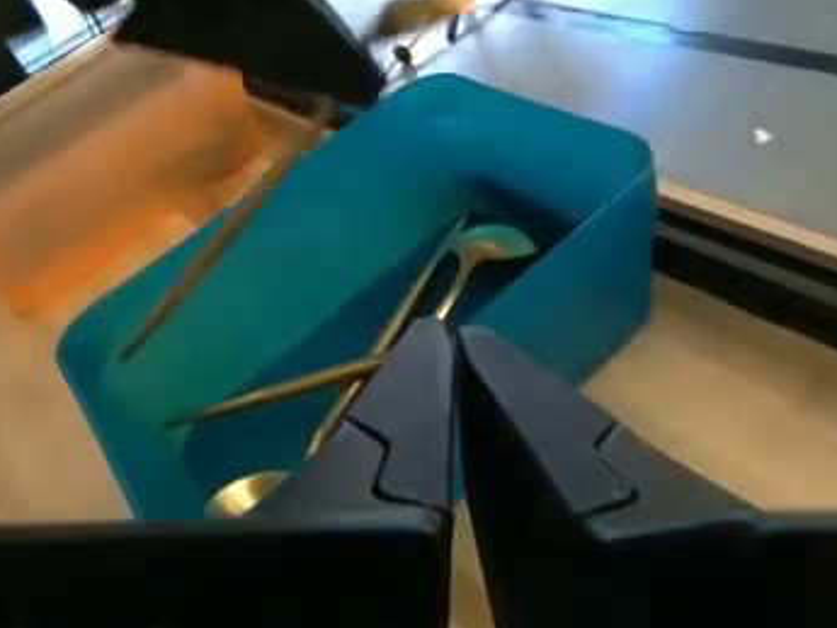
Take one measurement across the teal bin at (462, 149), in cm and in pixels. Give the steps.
Real span ≈ 19.8 cm
Edges: (72, 383), (654, 175)
Span in pixels = √((654 - 72)² + (383 - 175)²) = 618 px
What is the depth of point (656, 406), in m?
0.25
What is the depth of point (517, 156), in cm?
31.4
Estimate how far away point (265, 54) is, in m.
0.24
